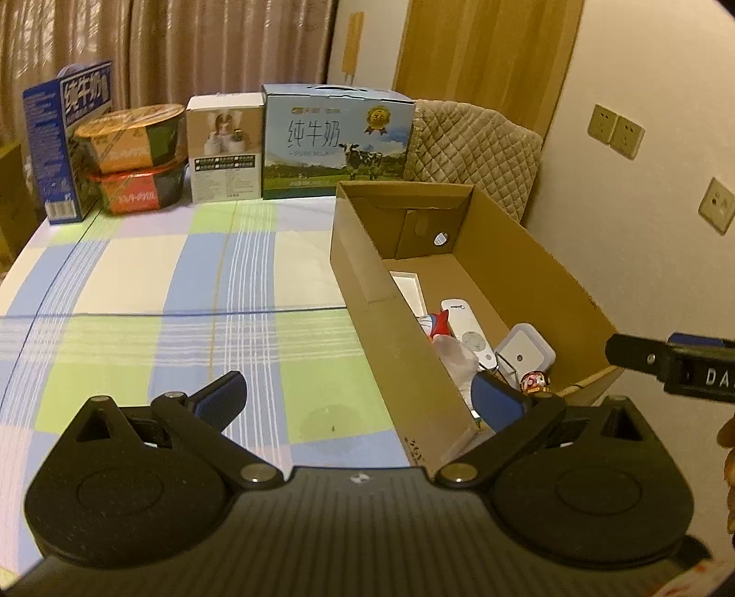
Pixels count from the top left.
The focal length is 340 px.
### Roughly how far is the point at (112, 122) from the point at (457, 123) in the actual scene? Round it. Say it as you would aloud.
seventy-two centimetres

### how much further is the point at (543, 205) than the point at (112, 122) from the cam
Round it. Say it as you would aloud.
forty-nine centimetres

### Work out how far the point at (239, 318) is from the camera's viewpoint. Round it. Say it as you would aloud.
forty centimetres

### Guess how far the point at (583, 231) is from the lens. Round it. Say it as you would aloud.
seventy-seven centimetres

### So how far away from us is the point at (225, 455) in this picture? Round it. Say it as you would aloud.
six centimetres

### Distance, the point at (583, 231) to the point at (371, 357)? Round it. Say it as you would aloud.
seventy-five centimetres

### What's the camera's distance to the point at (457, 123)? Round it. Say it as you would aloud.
seventy-two centimetres

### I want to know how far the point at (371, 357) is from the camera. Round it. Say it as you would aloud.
thirty-seven centimetres

